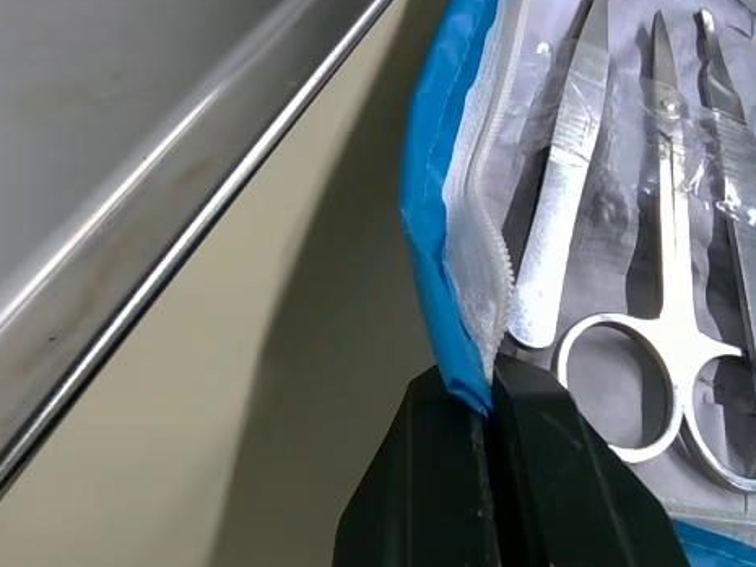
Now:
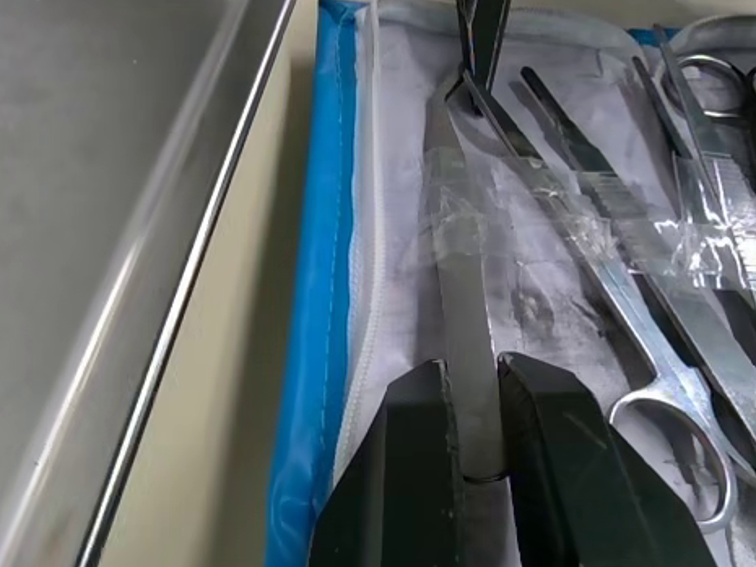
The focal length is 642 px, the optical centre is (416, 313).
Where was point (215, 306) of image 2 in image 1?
[323, 84]
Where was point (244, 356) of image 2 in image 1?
[342, 134]
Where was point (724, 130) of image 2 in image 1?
out of view
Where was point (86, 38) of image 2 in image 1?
out of view
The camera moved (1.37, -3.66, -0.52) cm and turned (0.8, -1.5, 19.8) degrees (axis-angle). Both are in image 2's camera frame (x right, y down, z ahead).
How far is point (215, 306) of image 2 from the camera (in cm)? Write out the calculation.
Match in image 1: (323, 84)
Lens distortion: small
Without the rotation = (323, 84) rotated by (-0.8, 1.5, -19.8) degrees = (270, 137)
Parallax in y = 137 - 306 = -169 px
Pixels from centre = 137 - 313 = -176 px
Depth = (focal length * move down - pixels from centre * move ahead) / parallax = (642 * (-3.66) - (-176) * (-0.52)) / (-169) = (-2349.72 - 91.52) / (-169) = -2441.24 / (-169) = 14.4 cm
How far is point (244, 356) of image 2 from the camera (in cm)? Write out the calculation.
Match in image 1: (342, 134)
Lens distortion: small
Without the rotation = (342, 134) rotated by (-0.8, 1.5, -19.8) degrees = (305, 177)
Parallax in y = 177 - 356 = -179 px
Pixels from centre = 177 - 313 = -136 px
Depth = (focal length * move down - pixels from centre * move ahead) / parallax = (642 * (-3.66) - (-136) * (-0.52)) / (-179) = (-2349.72 - 70.72) / (-179) = -2420.44 / (-179) = 13.5 cm
